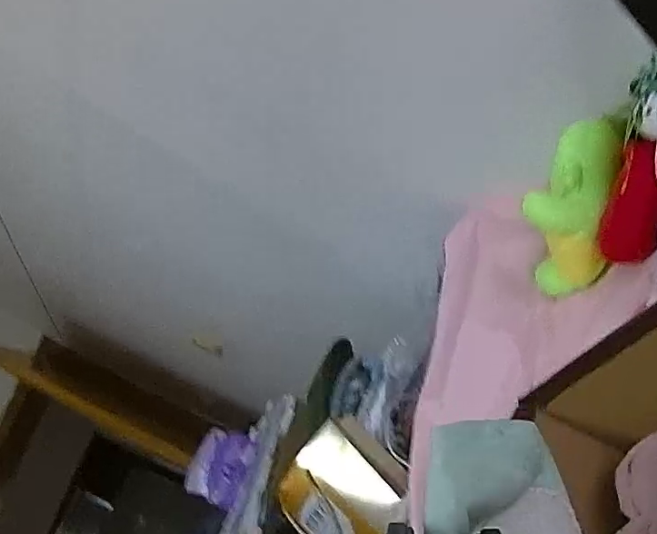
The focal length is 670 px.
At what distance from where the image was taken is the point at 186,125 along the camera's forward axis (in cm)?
107.0

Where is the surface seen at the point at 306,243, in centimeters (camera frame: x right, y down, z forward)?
(-3.9, -4.2, 121.2)

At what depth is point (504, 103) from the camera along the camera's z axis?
2.485 ft

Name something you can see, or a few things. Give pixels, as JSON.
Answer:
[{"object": "wooden shelf", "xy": [93, 476]}, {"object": "teal cloth", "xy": [482, 476]}]

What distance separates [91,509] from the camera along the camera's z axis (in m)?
3.438

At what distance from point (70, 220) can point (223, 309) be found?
0.439 metres

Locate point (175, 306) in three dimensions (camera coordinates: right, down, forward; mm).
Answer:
(-398, 93, 1736)

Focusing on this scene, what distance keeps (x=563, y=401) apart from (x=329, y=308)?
1.030 m

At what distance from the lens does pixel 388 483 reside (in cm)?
87.4

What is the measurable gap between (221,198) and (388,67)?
0.504 metres

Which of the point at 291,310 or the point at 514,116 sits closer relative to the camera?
the point at 514,116

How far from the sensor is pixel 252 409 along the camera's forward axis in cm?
220.9

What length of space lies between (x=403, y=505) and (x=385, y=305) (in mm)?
509

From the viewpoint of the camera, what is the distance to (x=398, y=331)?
52.81 inches

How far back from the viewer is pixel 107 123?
45.48 inches

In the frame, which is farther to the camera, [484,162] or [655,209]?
[484,162]

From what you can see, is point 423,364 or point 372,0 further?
point 423,364

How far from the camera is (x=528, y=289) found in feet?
2.546
